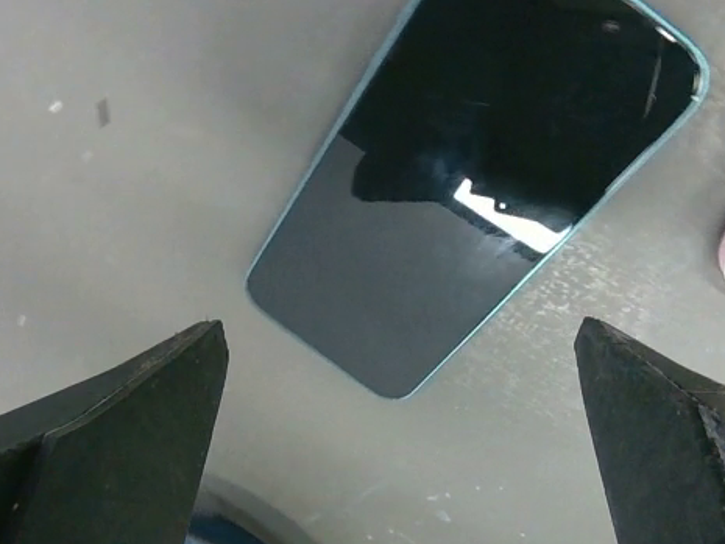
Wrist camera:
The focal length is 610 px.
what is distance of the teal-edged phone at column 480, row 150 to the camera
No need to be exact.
164 mm
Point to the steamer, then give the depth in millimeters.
Not in the image
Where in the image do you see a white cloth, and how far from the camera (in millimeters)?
Not in this picture
